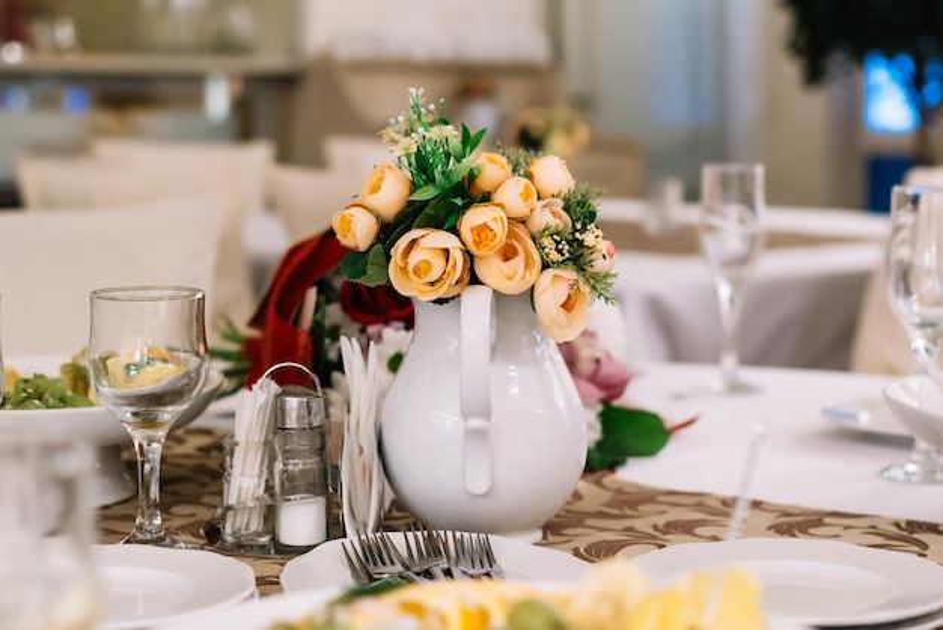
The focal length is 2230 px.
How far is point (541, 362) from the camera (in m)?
1.576
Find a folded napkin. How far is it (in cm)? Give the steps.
Location: (362, 442)
Edges: (356, 341), (363, 532)
Apparent span = sqrt((363 - 356)^2 + (532 - 341)^2) = 191 px
Physical span ≈ 13.6 cm
Depth = focal length * physical span / apparent span = 2230 * 13.6 / 191 = 158.8 cm
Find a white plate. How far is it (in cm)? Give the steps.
Location: (503, 550)
Edges: (283, 568), (585, 562)
Apparent span = sqrt((585 - 283)^2 + (568 - 562)^2) = 302 px
Physical span ≈ 19.4 cm
Depth = focal length * physical span / apparent span = 2230 * 19.4 / 302 = 143.3 cm
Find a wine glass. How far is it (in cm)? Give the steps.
Location: (148, 377)
Edges: (148, 287), (151, 543)
Apparent span = sqrt((151 - 148)^2 + (543 - 287)^2) = 256 px
Physical span ≈ 17.7 cm
Depth = focal length * physical span / apparent span = 2230 * 17.7 / 256 = 154.2 cm
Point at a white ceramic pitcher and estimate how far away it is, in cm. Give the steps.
Location: (482, 418)
Edges: (467, 288), (494, 532)
Apparent span = sqrt((494 - 467)^2 + (532 - 288)^2) = 245 px
Physical span ≈ 17.1 cm
Depth = focal length * physical span / apparent span = 2230 * 17.1 / 245 = 155.6 cm
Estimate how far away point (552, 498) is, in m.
1.564
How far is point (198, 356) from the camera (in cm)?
155.5
